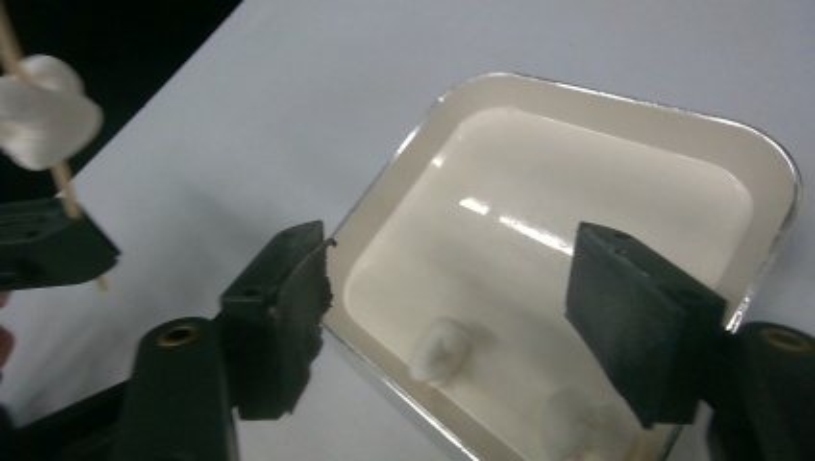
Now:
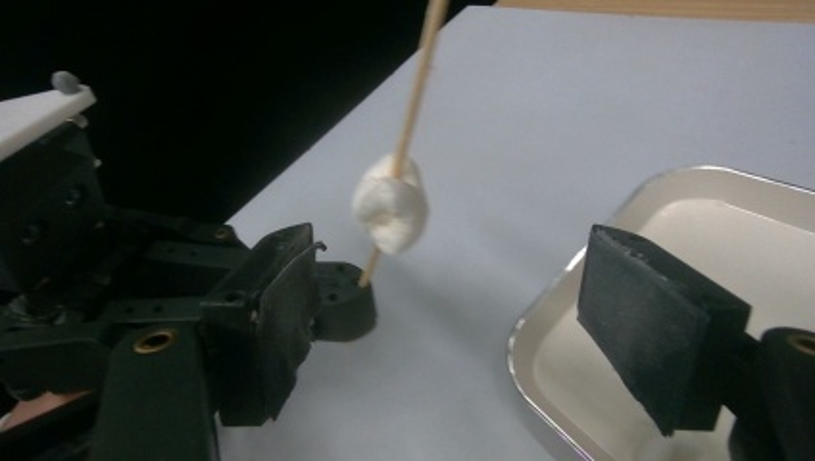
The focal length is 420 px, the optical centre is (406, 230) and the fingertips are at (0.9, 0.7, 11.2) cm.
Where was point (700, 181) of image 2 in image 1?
[490, 89]
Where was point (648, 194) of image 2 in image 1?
[446, 109]
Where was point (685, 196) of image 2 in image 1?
[479, 107]
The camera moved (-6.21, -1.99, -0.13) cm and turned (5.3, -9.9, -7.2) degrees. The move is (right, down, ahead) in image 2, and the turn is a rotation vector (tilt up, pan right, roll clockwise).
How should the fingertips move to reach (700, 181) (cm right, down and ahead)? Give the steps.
Match in image 1: (490, 89)
Lens distortion: small
With the camera's turn undone = (490, 89) rotated by (-5.3, 9.9, 7.2) degrees = (581, 141)
Disparity in x = 581 - 700 = -119 px
Pixels from centre = 581 - 406 = 175 px
Depth = (focal length * move right - pixels from centre * move ahead) / disparity = (420 * (-6.21) - 175 * (-0.13)) / (-119) = (-2608.2 - (-22.75)) / (-119) = -2585.45 / (-119) = 21.7 cm
Right of the camera: about 15.3 cm
Down from the camera: about -2.6 cm
Offset = (right, down, depth) - fingertips = (15.3, -2.6, 21.7) - (0.9, 0.7, 11.2) = (14.4, -3.3, 10.5) cm
Between the fingers? no
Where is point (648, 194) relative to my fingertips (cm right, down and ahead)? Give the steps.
Match in image 1: (446, 109)
Lens distortion: small
With the camera's turn undone = (446, 109) rotated by (-5.3, 9.9, 7.2) degrees = (532, 157)
Disparity in x = 532 - 648 = -116 px
Pixels from centre = 532 - 406 = 126 px
Depth = (focal length * move right - pixels from centre * move ahead) / disparity = (420 * (-6.21) - 126 * (-0.13)) / (-116) = (-2608.2 - (-16.38)) / (-116) = -2591.82 / (-116) = 22.3 cm
Right of the camera: about 13.0 cm
Down from the camera: about -1.9 cm
Offset = (right, down, depth) - fingertips = (13.0, -1.9, 22.3) - (0.9, 0.7, 11.2) = (12.1, -2.6, 11.1) cm
Between the fingers? no
